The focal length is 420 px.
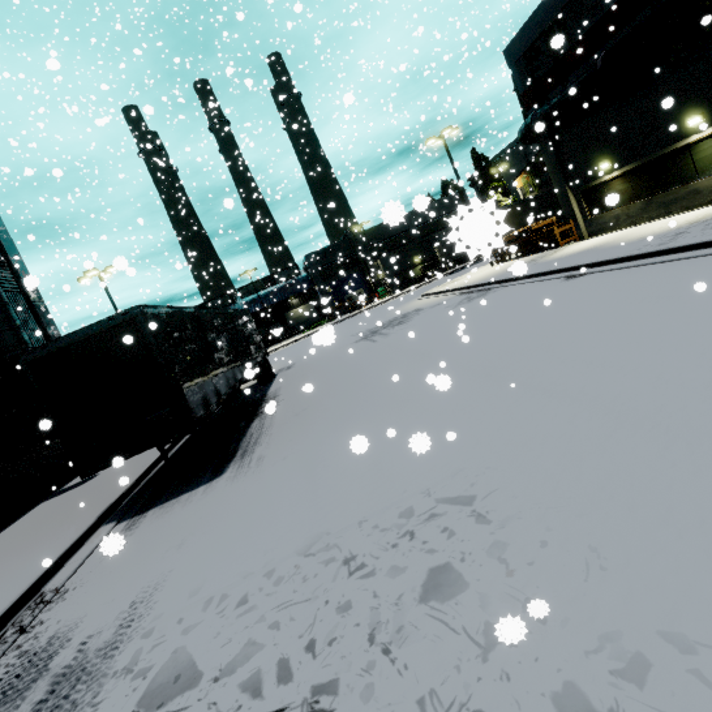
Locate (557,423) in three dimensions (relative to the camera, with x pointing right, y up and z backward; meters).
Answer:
(2.49, -0.82, -5.21)

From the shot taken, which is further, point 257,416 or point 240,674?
point 257,416

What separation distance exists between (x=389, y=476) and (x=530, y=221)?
13.2 feet

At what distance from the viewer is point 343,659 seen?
3.21m

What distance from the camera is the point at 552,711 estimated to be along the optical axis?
90.9 inches

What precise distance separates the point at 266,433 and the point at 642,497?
9.06m

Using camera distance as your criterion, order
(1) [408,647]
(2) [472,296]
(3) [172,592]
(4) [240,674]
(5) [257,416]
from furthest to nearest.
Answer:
(2) [472,296] > (5) [257,416] > (3) [172,592] > (4) [240,674] > (1) [408,647]

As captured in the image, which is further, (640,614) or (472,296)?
(472,296)

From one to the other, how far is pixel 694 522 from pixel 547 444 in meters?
1.84

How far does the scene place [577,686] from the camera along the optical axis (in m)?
2.38

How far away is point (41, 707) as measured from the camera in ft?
13.7

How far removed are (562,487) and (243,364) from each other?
13.7m

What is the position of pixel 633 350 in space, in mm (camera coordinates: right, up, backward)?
(4216, 100, -6367)

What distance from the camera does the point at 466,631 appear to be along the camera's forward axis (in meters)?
3.00

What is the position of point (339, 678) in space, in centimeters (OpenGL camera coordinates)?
(-12, -229, -307)

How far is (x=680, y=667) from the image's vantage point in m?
2.26

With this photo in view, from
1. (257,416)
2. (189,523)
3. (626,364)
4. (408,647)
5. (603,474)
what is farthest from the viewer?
(257,416)

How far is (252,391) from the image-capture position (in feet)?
68.7

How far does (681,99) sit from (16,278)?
2740 centimetres

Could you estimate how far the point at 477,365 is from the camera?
901cm

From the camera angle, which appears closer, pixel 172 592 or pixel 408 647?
pixel 408 647

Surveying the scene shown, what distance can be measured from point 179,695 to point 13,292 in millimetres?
19623

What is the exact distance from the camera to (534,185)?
51.0 metres
